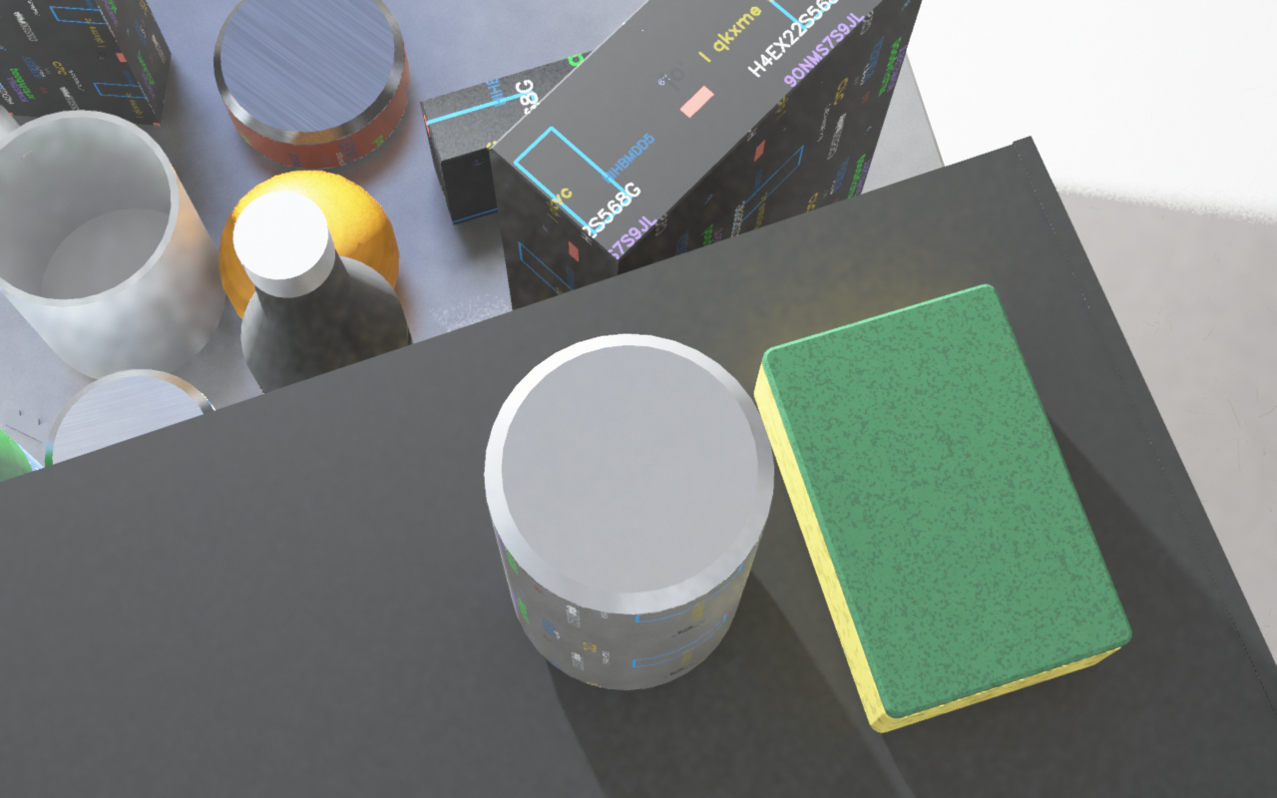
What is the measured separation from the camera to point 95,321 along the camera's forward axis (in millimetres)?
753

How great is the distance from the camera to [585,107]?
0.635 meters

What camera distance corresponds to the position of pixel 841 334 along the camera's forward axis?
1.729 feet

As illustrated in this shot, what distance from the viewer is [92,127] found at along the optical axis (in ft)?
2.516

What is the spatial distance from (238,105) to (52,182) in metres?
0.087

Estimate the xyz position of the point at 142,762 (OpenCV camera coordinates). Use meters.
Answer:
(-0.138, 0.101, 0.525)

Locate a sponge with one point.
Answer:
(937, 508)

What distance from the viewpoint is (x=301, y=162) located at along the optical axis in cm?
84.7

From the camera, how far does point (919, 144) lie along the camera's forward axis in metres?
0.867

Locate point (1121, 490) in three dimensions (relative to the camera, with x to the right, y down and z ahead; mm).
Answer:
(141, 27, 552)

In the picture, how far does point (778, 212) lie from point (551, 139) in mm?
150

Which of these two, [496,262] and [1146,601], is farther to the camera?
[496,262]

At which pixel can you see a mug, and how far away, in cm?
(97, 238), 84.3 cm

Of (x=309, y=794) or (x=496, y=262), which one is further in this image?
(x=496, y=262)

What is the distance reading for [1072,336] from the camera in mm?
566

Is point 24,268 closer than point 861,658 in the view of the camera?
No

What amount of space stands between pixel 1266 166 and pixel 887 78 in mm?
1151

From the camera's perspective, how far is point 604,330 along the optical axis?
1.852ft

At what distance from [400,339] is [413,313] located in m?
0.154
